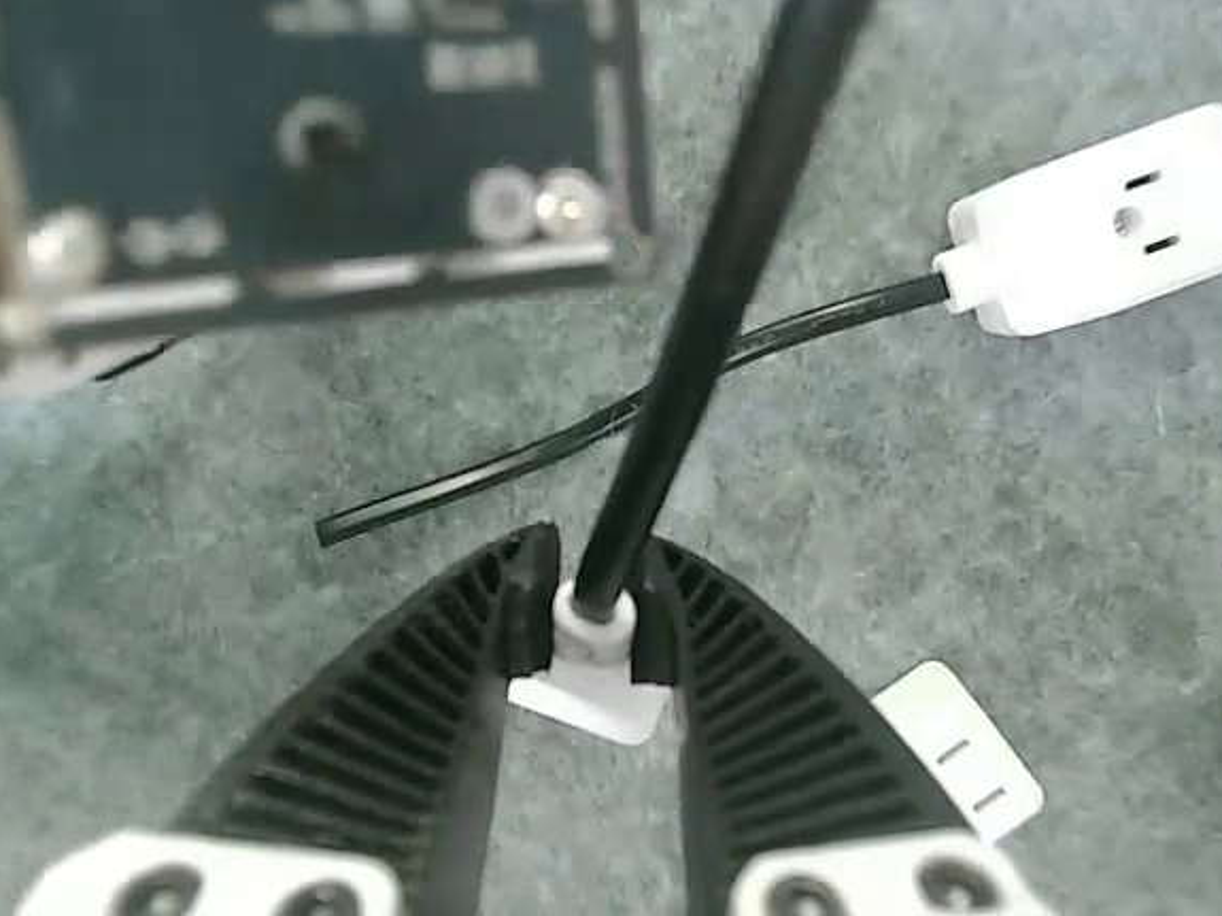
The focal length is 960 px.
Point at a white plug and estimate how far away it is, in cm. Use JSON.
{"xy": [593, 700], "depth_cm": 12.5}
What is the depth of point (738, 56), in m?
0.187
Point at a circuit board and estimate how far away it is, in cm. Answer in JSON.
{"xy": [321, 88], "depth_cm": 5.4}
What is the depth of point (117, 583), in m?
0.195
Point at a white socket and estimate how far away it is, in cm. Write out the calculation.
Pixel: (1108, 222)
Opposite edges: (1069, 156), (1126, 309)
Span in pixels = sqrt((1126 - 1069)**2 + (309 - 156)**2) = 163 px
Actual span ~ 3.0 cm
Depth = focal length * actual span / span in pixels = 960 * 3.0 / 163 = 17.7 cm
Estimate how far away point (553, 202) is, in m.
0.060
